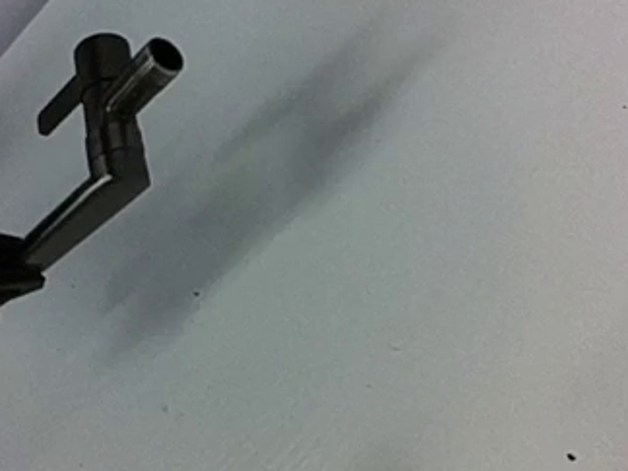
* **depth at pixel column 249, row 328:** 40.5 cm
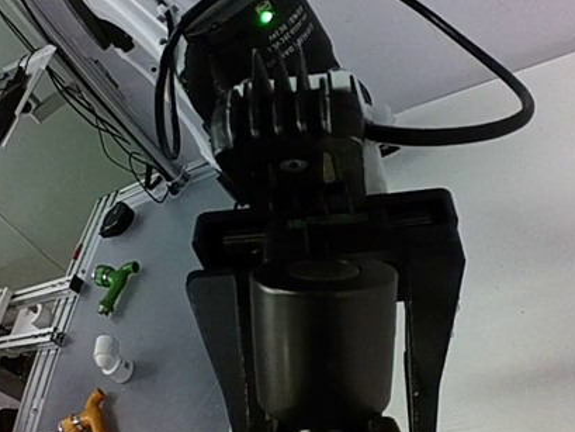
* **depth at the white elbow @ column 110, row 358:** 63.0 cm
